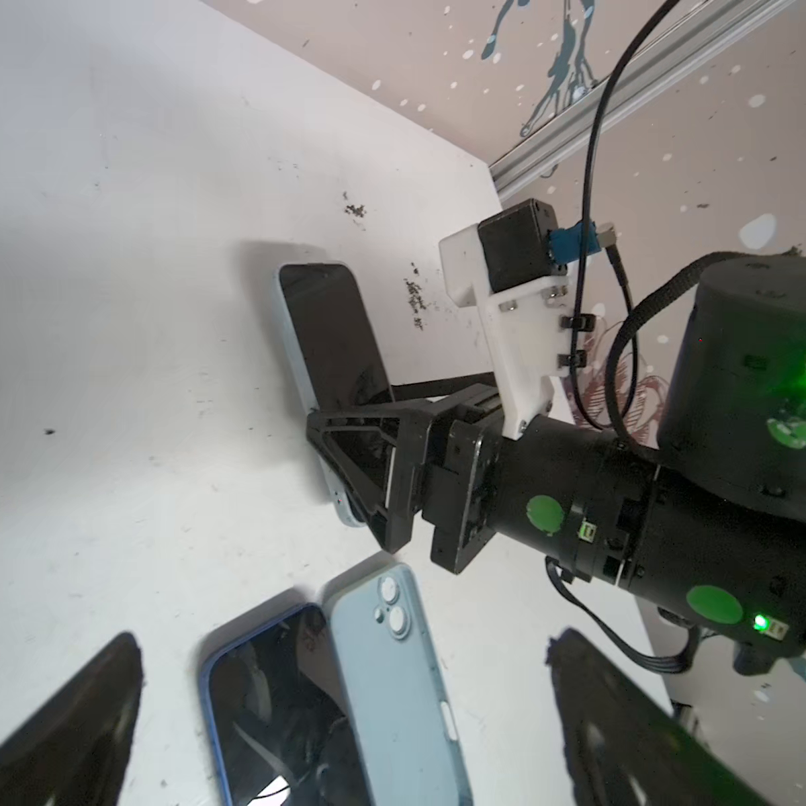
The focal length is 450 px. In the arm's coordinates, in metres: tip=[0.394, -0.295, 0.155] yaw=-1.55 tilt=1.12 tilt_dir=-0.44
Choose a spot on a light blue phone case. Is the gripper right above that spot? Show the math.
Light blue phone case: pixel (394, 690)
Spot straight below the gripper: (116, 646)
Error right in the image: about 0.167 m
Error up in the image: about -0.022 m
Image right, in the arm's axes = (cos(yaw), sin(yaw)) = (cos(-1.55), sin(-1.55)) = (0.021, -1.000)
Image up, in the arm's axes = (-sin(yaw), cos(yaw)) = (1.000, 0.021)
Move = error right * image right + error up * image up = 0.167 * (0.021, -1.000) + (-0.022) * (1.000, 0.021) = (-0.018, -0.167) m
New position = tip + move = (0.394, -0.295) + (-0.018, -0.167) = (0.376, -0.462) m
Distance to move = sqrt((-0.018)^2 + (-0.167)^2) = 0.168 m
Lined up (within 0.02 m)? 0.168 >= 0.02, so no
